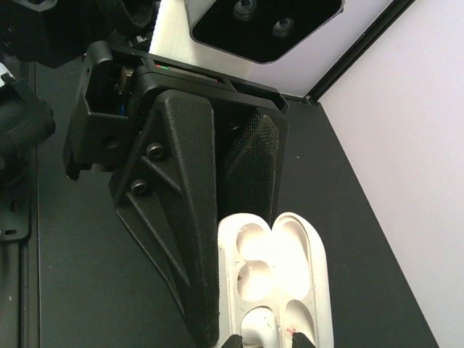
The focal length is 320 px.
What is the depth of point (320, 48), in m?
0.84
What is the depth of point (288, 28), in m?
0.12
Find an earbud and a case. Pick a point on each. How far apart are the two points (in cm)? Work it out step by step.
Earbud: at (262, 325), depth ≈ 10.9 cm
Case: at (278, 262), depth ≈ 11.6 cm
Offset across the image ≈ 2.1 cm
Depth offset = 11.6 − 10.9 = 0.7 cm
Straight-line distance = √(offset across the image² + depth offset²) = √(2.1² + 0.7²) = 2.2 cm
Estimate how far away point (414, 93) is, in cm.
75.0
